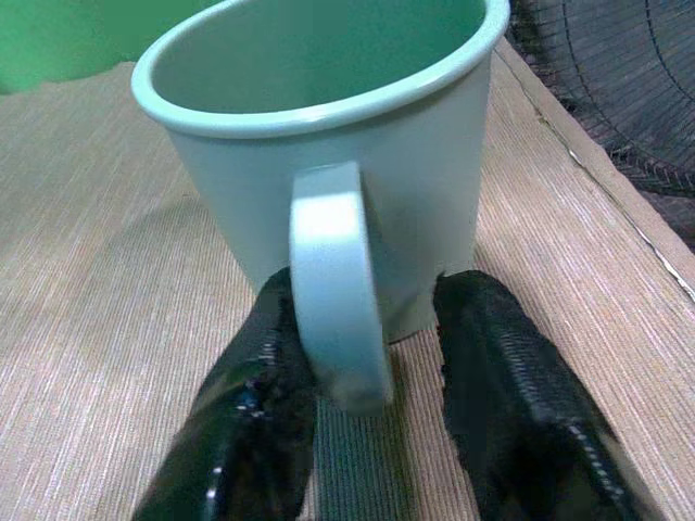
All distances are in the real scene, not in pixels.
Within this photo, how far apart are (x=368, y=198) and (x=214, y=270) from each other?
0.099 m

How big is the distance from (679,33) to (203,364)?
40.9 centimetres

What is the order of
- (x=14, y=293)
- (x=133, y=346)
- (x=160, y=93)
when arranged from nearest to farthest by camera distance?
(x=160, y=93), (x=133, y=346), (x=14, y=293)

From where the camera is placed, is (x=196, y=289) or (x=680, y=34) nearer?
(x=196, y=289)

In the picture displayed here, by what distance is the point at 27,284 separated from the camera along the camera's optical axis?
182mm

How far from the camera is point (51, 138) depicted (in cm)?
27.4

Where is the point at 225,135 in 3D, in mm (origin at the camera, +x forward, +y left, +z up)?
(79, 22, 22)

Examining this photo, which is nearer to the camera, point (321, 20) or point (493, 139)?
point (321, 20)

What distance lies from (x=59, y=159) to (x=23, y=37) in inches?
4.91

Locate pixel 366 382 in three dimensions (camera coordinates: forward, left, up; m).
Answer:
(0.076, -0.003, -0.022)

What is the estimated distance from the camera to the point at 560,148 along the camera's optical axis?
0.180 metres

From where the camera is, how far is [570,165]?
0.562 ft

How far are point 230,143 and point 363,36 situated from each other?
0.077m

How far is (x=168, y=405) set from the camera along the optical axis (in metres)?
0.134

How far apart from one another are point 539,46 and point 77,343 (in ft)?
1.287

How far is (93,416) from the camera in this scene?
136 mm

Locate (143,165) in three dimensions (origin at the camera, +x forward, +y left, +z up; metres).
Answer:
(0.229, 0.107, 0.048)

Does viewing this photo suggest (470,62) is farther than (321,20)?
No

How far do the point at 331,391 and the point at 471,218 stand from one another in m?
0.073

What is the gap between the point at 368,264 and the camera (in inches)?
2.75

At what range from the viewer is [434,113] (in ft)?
0.264

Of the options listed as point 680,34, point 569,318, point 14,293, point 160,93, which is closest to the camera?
point 160,93

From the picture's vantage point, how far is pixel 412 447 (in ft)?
0.362
